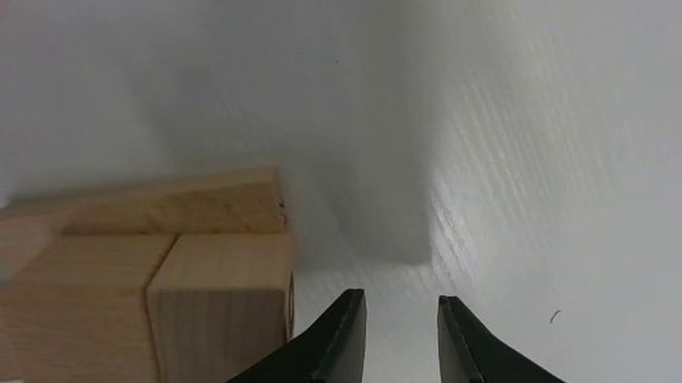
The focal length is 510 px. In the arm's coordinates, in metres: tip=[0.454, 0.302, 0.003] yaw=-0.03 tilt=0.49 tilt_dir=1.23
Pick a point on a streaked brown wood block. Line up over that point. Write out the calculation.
Streaked brown wood block: at (221, 288)
Where the gripper would land: (388, 279)
Offset right in the image: about -0.044 m
Offset up in the image: about 0.022 m
Image right, in the arm's axes = (cos(yaw), sin(yaw)) = (cos(-0.03), sin(-0.03)) = (1.000, -0.030)
Image up, in the arm's axes = (-sin(yaw), cos(yaw)) = (0.030, 1.000)
Move = offset right * image right + offset up * image up = -0.044 * (1.000, -0.030) + 0.022 * (0.030, 1.000) = (-0.043, 0.023) m
Target = tip + move = (0.454, 0.302) + (-0.043, 0.023) = (0.411, 0.325) m
Distance to move = sqrt((-0.043)^2 + 0.023^2) = 0.049 m
Already lined up (within 0.02 m)? 0.049 >= 0.02, so no
